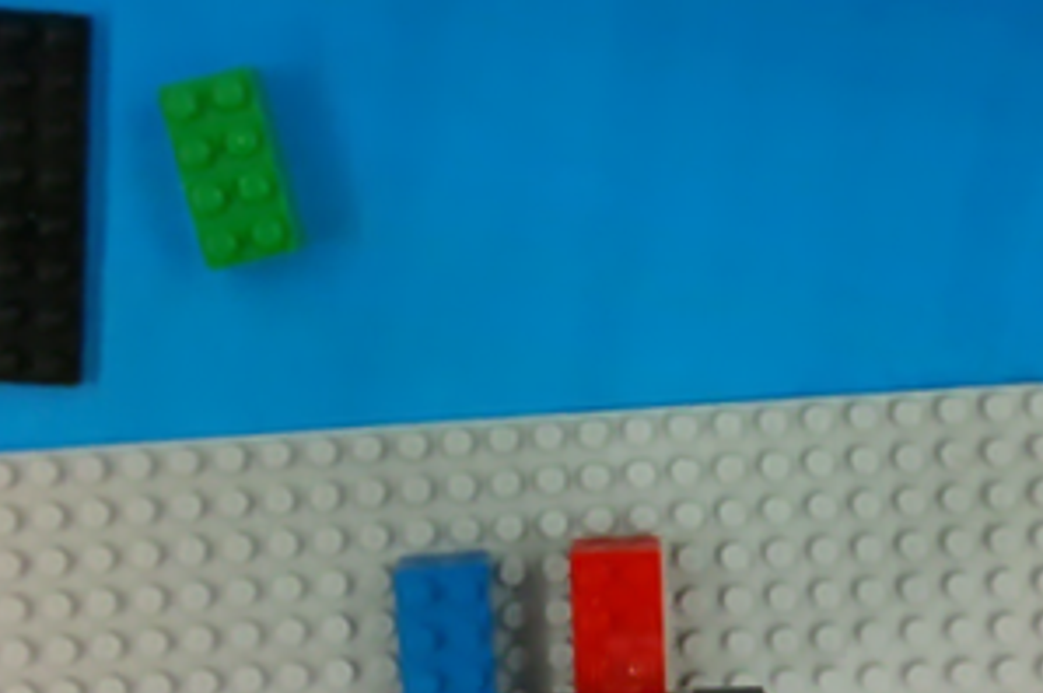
<question>Considering the location of the small green studded brick at (x=215, y=106), what displacement along the camera's left/right, up/down and forward/back would the blue brick at (x=439, y=582) need to reach it? Measure in centimetres. Count right and up and forward as positive.</question>
<answer>[-3.7, 8.1, -0.3]</answer>
<question>Quick check: is the small green studded brick at (x=215, y=106) too wide for fingers that open to 3cm? Reply YES or NO.</question>
<answer>NO</answer>
